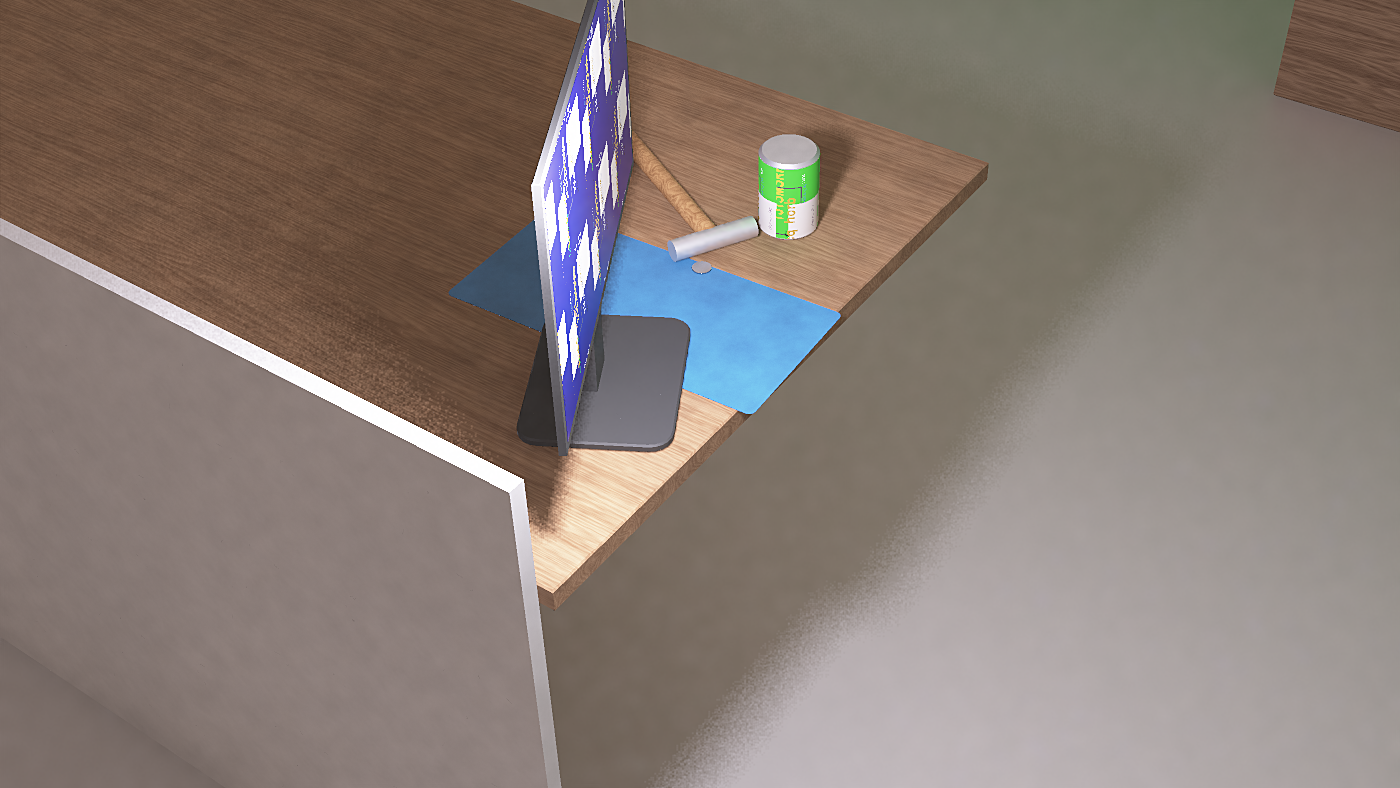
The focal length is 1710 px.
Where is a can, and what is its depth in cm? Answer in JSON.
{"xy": [788, 186], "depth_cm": 203.2}
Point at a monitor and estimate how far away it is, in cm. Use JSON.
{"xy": [579, 264], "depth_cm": 163.9}
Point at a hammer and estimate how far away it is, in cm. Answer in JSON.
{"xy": [690, 211], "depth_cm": 209.6}
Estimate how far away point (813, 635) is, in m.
2.573
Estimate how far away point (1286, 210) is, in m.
3.377
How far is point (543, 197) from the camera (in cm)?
143.7
